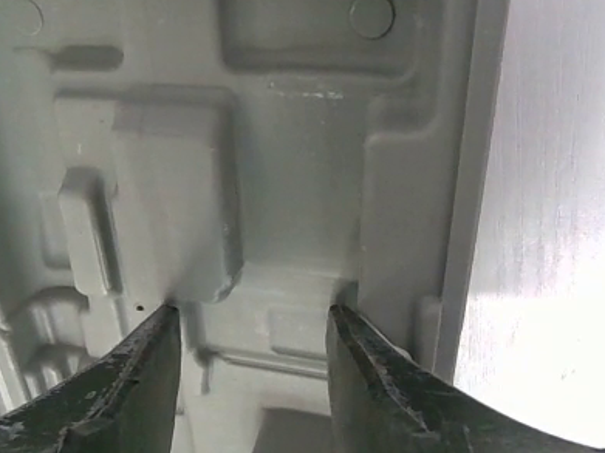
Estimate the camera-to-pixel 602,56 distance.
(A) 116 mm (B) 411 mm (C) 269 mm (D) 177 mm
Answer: A
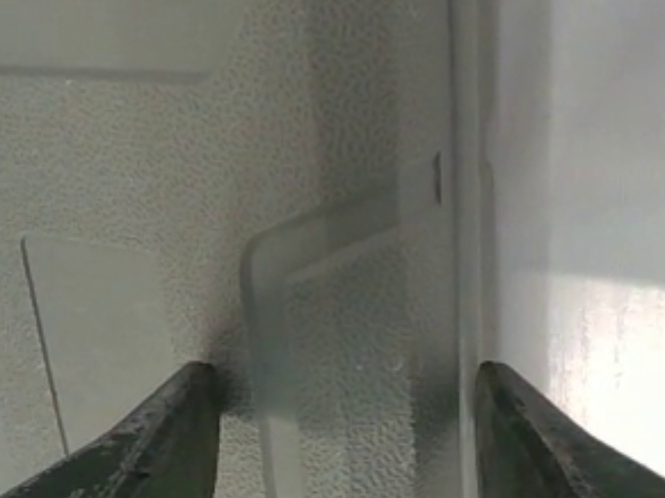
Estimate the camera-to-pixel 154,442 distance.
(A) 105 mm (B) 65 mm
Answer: A
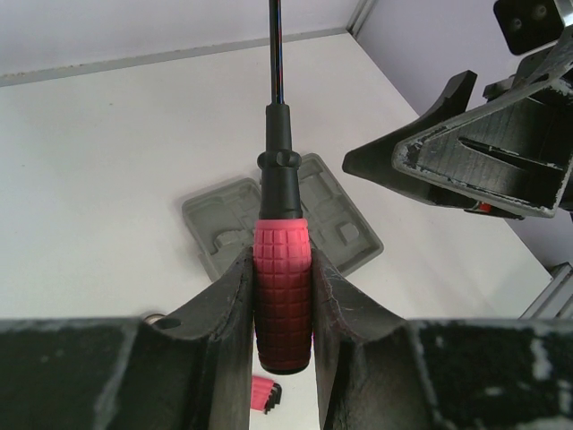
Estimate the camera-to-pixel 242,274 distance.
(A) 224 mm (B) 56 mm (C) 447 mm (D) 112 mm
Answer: D
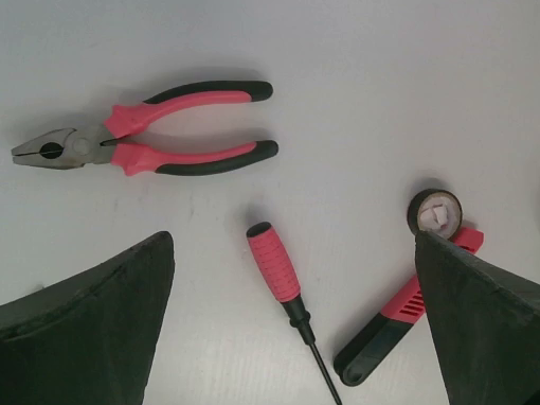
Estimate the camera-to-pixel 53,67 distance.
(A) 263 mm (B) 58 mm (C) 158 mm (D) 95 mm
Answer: A
